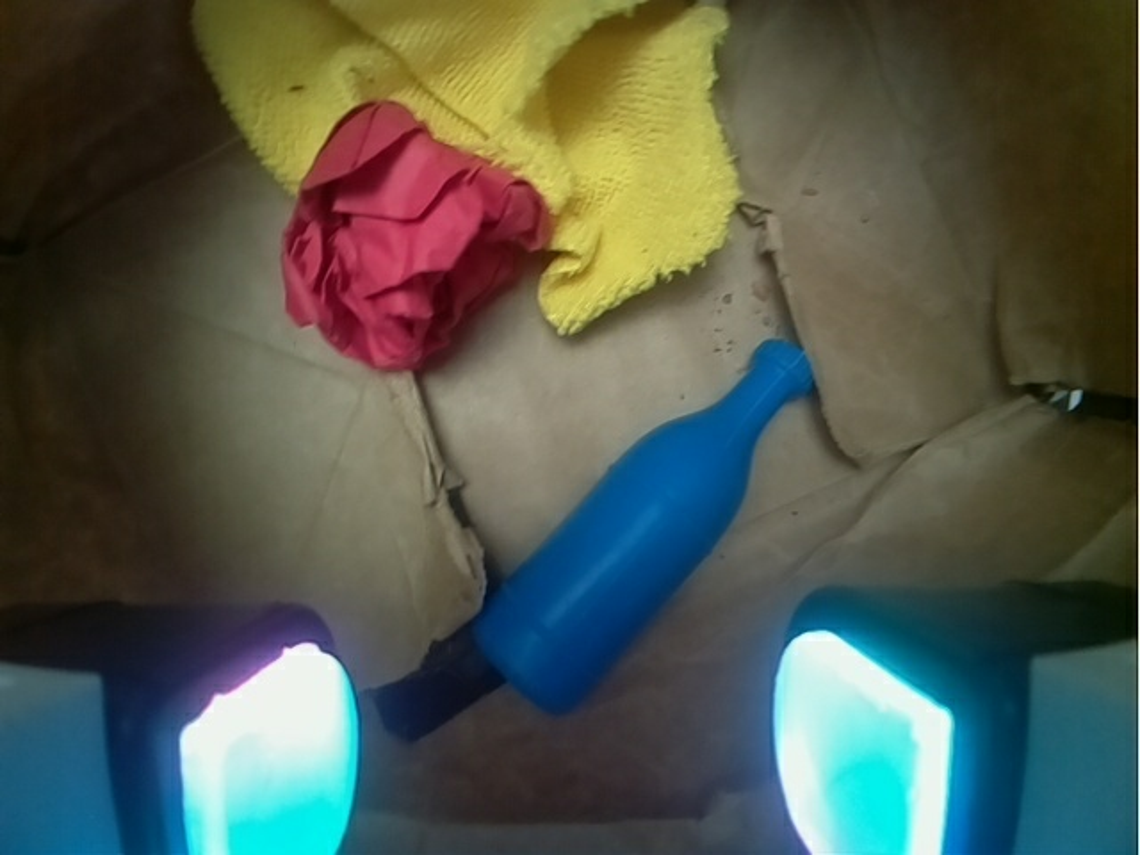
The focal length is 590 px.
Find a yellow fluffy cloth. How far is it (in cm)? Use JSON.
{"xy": [535, 107], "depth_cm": 14.2}
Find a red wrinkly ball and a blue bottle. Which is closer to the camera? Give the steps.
Red wrinkly ball: at (399, 243), depth ≈ 11.4 cm
Blue bottle: at (633, 535), depth ≈ 14.2 cm
Compare the depths: 11.4 < 14.2
Closer: red wrinkly ball
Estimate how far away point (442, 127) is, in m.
0.15
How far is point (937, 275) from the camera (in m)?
0.16
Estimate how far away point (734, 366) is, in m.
0.17
